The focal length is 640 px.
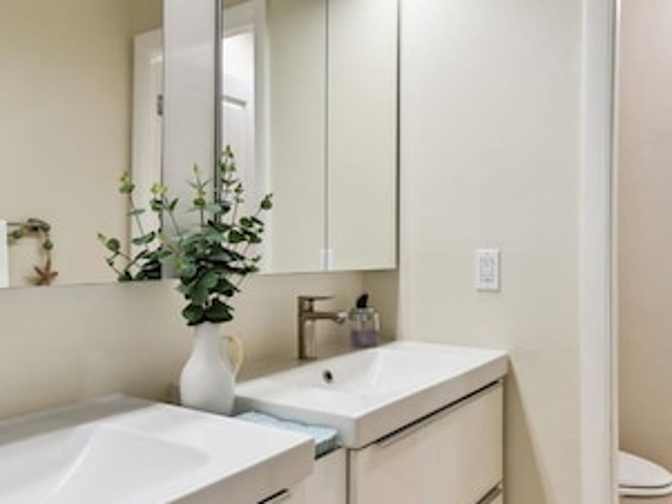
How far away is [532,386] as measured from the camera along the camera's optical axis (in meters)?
1.83

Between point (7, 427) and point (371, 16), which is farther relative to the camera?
point (371, 16)

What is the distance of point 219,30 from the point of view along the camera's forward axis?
59.9 inches

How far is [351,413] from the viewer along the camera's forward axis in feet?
4.01

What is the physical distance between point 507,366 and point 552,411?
0.16 meters

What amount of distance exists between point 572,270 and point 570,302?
8cm

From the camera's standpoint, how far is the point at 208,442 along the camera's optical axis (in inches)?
40.2

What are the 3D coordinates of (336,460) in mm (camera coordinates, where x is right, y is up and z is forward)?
(-3, -383, 1196)

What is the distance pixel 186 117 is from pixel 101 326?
504 millimetres

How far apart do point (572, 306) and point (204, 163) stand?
1.05 m

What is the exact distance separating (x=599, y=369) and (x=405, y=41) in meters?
1.15

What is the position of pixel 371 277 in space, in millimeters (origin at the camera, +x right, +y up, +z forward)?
(114, -82, 2143)

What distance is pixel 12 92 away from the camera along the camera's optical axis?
1087mm

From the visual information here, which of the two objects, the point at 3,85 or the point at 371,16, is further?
the point at 371,16

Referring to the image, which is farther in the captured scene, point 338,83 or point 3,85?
point 338,83

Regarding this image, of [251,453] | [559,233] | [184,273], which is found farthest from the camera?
[559,233]

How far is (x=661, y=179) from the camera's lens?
237cm

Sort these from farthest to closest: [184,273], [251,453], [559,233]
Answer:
[559,233] > [184,273] > [251,453]

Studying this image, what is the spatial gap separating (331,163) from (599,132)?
2.42 ft

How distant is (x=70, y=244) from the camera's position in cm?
119

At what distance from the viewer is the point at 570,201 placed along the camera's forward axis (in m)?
1.76

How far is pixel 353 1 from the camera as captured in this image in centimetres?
198

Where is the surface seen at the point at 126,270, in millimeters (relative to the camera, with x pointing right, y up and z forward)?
(-436, -37, 1300)
